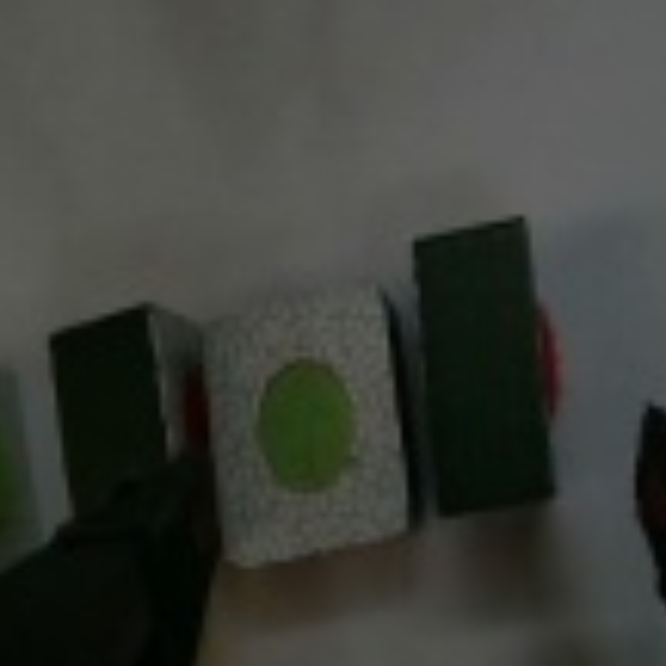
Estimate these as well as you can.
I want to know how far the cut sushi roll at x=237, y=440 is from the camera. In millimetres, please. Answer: 186 millimeters.
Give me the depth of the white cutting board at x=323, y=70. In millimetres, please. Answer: 215 millimeters.
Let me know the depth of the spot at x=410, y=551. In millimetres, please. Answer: 201 millimeters.
